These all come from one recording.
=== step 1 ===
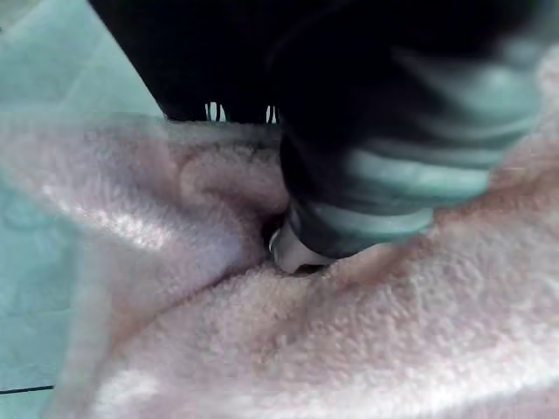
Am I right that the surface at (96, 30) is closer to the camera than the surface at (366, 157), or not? Nope
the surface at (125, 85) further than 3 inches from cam Yep
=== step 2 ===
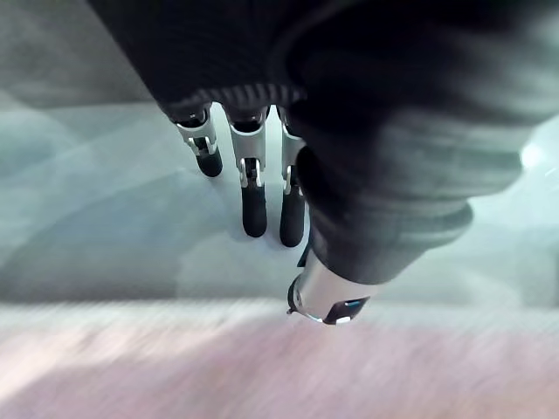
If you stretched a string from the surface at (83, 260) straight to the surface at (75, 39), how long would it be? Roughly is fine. 4 inches
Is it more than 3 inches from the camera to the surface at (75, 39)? Yep
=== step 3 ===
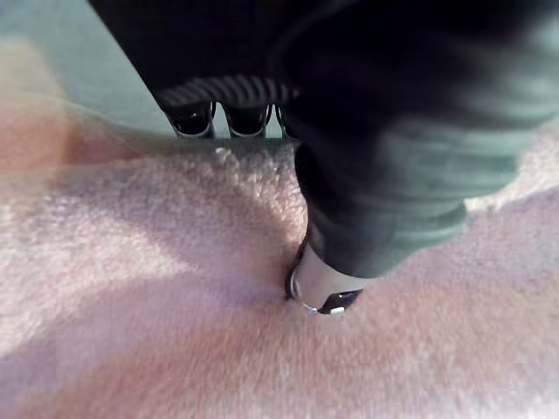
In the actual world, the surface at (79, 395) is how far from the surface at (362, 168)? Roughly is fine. 5 inches
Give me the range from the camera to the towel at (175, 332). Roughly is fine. 4 inches
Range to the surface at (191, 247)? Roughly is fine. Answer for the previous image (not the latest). 6 inches
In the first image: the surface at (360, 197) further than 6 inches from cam Nope
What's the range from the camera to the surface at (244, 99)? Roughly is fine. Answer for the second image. 3 inches
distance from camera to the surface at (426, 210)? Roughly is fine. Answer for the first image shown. 3 inches
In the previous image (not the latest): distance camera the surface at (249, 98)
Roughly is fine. 3 inches
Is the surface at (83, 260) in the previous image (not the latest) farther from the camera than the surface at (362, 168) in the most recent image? Yep
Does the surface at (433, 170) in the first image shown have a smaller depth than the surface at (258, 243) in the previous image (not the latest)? Yep
